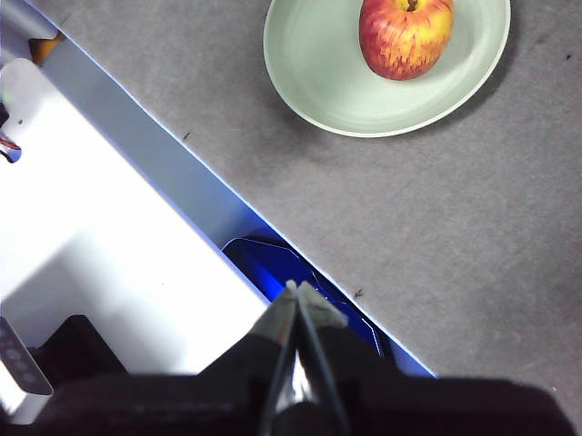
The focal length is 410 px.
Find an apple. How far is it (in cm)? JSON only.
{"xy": [405, 34], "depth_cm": 28.7}
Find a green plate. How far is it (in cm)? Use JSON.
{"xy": [320, 73], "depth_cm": 37.3}
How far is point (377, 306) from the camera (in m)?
0.322
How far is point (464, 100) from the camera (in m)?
0.318
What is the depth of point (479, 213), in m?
0.316
